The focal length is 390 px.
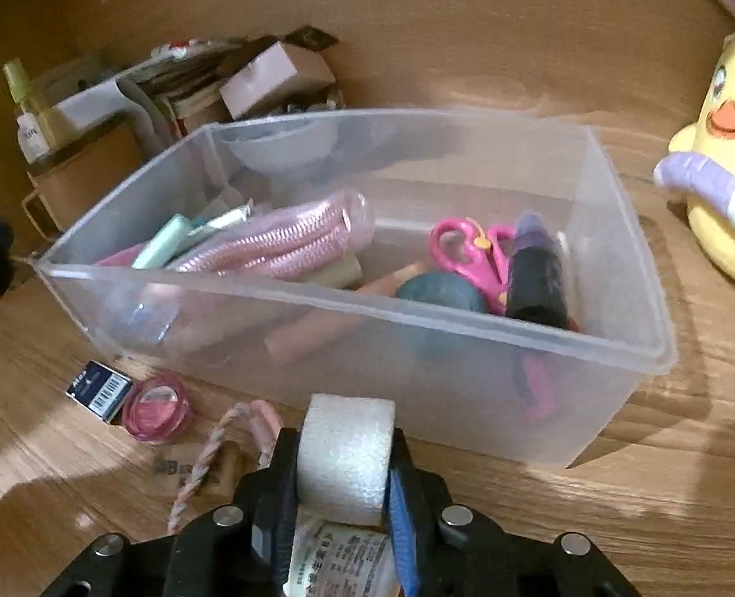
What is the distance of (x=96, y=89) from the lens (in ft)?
0.743

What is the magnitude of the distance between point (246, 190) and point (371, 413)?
233 millimetres

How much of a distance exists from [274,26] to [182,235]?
0.255m

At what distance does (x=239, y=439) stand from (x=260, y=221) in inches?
4.32

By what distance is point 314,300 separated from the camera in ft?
0.330

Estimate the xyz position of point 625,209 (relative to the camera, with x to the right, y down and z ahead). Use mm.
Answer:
(93, -35, 117)

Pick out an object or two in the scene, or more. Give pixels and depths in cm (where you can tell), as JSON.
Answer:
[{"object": "twisted pink string", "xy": [206, 455]}, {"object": "clear plastic box", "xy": [630, 343]}, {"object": "pink round case", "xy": [160, 407], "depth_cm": 15.7}, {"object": "dark purple tube", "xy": [535, 274], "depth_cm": 15.3}, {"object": "pale green tube", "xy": [163, 242], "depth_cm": 18.0}, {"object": "blue eraser", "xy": [100, 391], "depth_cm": 17.3}]

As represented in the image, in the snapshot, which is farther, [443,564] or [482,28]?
[482,28]

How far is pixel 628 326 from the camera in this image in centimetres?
10.0

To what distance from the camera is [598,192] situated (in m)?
0.153

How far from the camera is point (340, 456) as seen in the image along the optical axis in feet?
0.310

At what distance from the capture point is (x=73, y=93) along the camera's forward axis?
31.2 cm

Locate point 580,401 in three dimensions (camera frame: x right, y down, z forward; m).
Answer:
(0.060, 0.027, 0.095)

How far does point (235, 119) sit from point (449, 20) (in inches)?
7.73

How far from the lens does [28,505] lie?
5.06 inches

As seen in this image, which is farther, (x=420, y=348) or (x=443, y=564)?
(x=420, y=348)

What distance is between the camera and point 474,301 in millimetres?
167

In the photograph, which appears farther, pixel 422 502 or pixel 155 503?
pixel 155 503
